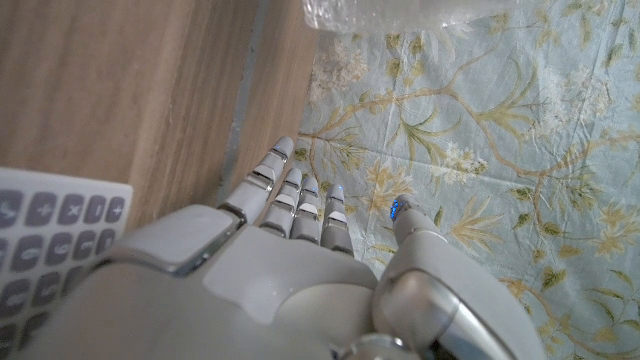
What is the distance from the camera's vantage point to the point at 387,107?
427 mm

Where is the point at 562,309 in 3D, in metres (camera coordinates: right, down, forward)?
(0.483, 0.228, 0.450)

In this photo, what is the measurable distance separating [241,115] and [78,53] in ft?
0.402

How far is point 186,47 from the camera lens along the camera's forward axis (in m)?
0.119

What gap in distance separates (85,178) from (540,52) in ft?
1.962

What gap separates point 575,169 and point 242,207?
588mm

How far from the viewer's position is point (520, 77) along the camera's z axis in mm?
396

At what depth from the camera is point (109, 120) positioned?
0.088 metres

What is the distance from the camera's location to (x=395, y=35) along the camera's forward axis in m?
0.419

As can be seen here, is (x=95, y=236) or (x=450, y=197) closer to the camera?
(x=95, y=236)

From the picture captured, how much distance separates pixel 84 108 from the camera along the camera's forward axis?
7.9cm

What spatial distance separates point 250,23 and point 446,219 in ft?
1.428

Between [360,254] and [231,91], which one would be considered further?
[360,254]

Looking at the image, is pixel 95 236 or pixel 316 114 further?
pixel 316 114

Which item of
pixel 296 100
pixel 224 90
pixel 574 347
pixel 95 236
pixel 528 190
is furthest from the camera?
pixel 574 347

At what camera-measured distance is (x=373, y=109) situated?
430mm

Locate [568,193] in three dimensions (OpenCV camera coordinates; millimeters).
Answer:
(455, 10, 414)

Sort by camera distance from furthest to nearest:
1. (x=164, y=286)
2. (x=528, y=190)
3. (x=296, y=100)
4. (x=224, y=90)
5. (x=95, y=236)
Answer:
1. (x=528, y=190)
2. (x=296, y=100)
3. (x=224, y=90)
4. (x=95, y=236)
5. (x=164, y=286)

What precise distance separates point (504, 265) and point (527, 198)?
0.424ft

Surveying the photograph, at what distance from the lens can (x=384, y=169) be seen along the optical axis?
0.436 meters

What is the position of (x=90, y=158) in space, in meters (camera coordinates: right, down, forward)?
(-0.088, -0.010, 0.084)

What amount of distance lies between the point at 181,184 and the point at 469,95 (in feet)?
1.554

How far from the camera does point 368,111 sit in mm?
431
